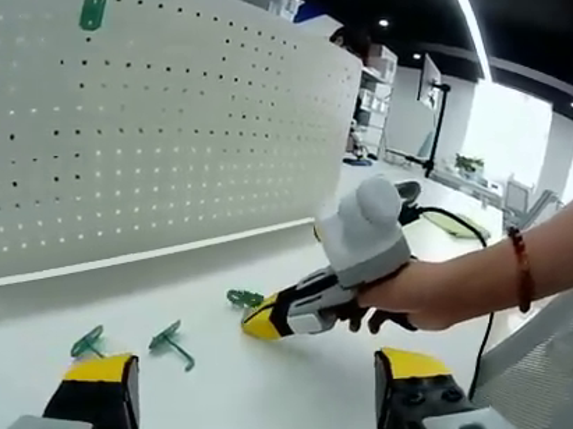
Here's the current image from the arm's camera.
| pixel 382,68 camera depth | 440.0 cm. |
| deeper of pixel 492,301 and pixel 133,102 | Pixel 133,102. |
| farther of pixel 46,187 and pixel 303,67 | Pixel 303,67. |
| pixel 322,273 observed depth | 29.6 cm. |
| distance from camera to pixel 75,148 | 25.5 cm. |
